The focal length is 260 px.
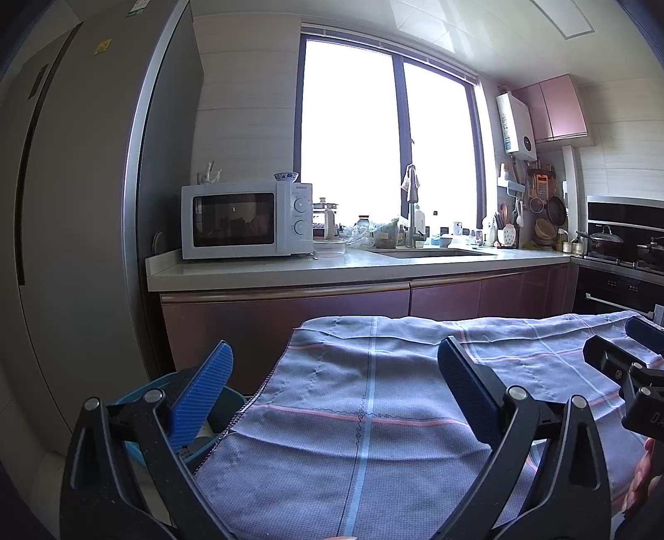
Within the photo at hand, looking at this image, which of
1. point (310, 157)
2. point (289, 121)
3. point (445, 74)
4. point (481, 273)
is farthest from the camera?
point (445, 74)

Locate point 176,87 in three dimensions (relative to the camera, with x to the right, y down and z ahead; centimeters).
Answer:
(-54.6, -62.1, 58.5)

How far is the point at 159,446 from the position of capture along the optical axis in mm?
41

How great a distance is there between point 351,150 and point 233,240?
90.5 cm

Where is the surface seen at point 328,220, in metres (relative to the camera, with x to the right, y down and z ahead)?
(-0.025, -0.202, 1.068)

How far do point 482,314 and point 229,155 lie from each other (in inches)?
50.65

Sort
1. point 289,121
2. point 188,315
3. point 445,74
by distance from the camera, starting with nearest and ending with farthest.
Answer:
point 188,315, point 289,121, point 445,74

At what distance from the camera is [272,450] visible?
0.589ft

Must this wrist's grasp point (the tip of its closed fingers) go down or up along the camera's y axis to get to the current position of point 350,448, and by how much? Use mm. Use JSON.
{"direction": "down", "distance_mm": 127}

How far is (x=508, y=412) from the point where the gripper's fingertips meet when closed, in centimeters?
9.3

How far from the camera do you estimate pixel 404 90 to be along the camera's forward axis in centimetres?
136.4

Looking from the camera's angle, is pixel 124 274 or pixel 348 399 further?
pixel 124 274

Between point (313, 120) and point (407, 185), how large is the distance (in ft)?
2.10

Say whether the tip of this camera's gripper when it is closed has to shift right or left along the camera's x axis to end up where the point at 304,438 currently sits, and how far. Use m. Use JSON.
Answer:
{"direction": "left", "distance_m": 0.028}

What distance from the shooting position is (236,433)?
0.19m

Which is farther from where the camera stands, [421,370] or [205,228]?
[205,228]

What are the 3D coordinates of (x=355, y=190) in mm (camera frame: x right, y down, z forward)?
(116, -429, 1373)

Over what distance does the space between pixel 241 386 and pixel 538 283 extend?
141.3 centimetres

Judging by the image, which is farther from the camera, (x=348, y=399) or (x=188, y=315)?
(x=188, y=315)

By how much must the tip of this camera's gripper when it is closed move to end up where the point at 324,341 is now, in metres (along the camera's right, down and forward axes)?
(-0.016, 0.076, 0.248)

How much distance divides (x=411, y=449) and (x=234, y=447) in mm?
159

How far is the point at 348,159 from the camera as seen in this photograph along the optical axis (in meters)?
1.34

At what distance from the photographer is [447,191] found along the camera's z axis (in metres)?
1.59

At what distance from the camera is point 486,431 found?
5.9cm

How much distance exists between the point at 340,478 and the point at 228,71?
151.7 centimetres

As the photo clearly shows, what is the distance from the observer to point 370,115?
4.387ft

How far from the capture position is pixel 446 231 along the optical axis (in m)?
1.44
